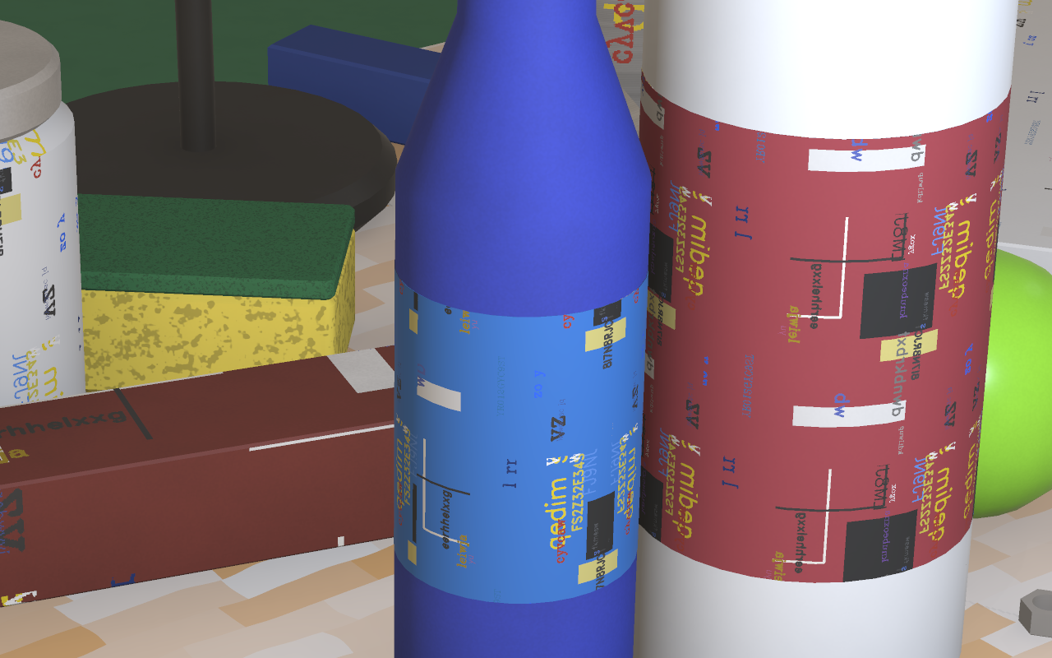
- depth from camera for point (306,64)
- 1.150 m
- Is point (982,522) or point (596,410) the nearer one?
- Point (596,410)
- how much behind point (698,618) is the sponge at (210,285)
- 0.144 m
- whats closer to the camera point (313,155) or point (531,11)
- Point (531,11)
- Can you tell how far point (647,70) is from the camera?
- 0.762 m
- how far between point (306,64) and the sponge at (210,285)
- 0.227 m
